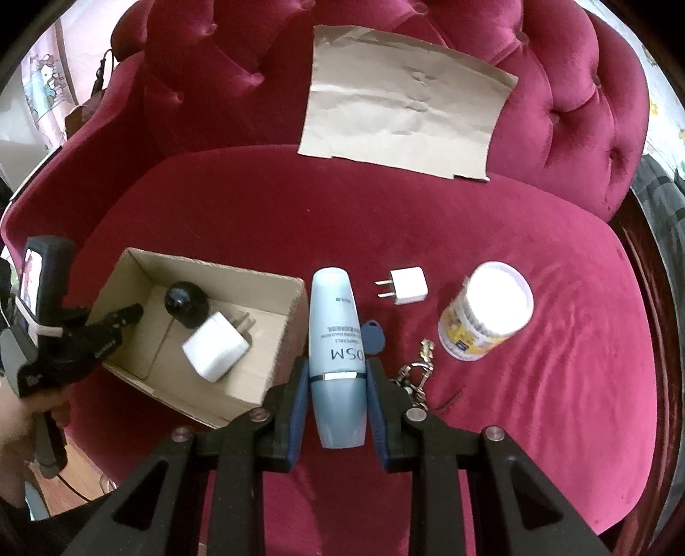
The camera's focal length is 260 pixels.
depth of point (x=177, y=143)
(in mm) Reply in plain English. Answer: Depth: 433 millimetres.
Where along the depth axis is point (x=327, y=70), counting from the camera? (in mm) Reply in plain English. Answer: Its depth is about 292 millimetres.
Estimate how far from the lens point (x=406, y=231) is. (in mm) Reply in plain English. Answer: It's 294 millimetres away.
